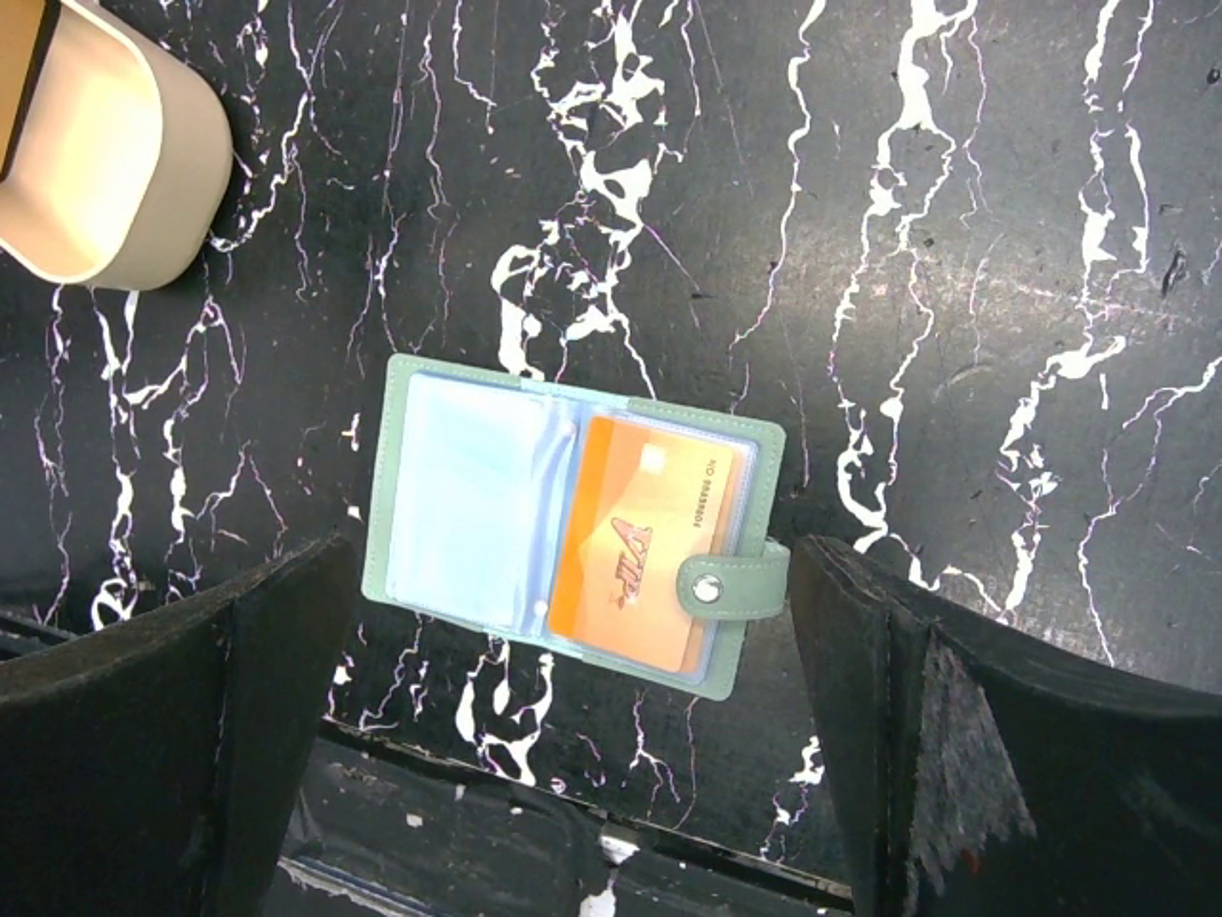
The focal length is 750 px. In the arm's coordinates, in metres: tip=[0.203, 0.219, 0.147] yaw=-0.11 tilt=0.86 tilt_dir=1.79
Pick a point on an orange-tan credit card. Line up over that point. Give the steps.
Orange-tan credit card: pixel (652, 486)
Spot straight below the gripper: (702, 487)
Gap right in the picture ~ -0.018 m
Gap up in the picture ~ 0.000 m
Picture right, in the arm's axes = (cos(yaw), sin(yaw)) = (cos(-0.11), sin(-0.11)) = (0.994, -0.110)
Picture up, in the arm's axes = (-sin(yaw), cos(yaw)) = (0.110, 0.994)
Move = gap right * picture right + gap up * picture up = -0.018 * (0.994, -0.110) + 0.000 * (0.110, 0.994) = (-0.018, 0.002) m
Goal = tip + move = (0.203, 0.219) + (-0.018, 0.002) = (0.185, 0.221) m
Distance to move = sqrt((-0.018)**2 + 0.002**2) = 0.018 m
Lined up already (within 0.02 m)? 0.018 < 0.02, so yes
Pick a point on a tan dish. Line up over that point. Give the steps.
Tan dish: pixel (111, 190)
Spot straight below the gripper: (702, 487)
Gap right in the picture ~ -0.270 m
Gap up in the picture ~ 0.125 m
Picture right, in the arm's axes = (cos(yaw), sin(yaw)) = (cos(-0.11), sin(-0.11)) = (0.994, -0.110)
Picture up, in the arm's axes = (-sin(yaw), cos(yaw)) = (0.110, 0.994)
Move = gap right * picture right + gap up * picture up = -0.270 * (0.994, -0.110) + 0.125 * (0.110, 0.994) = (-0.255, 0.154) m
Goal = tip + move = (0.203, 0.219) + (-0.255, 0.154) = (-0.052, 0.373) m
Distance to move = sqrt((-0.255)**2 + 0.154**2) = 0.298 m
Lined up already (within 0.02 m)? 0.298 >= 0.02, so no
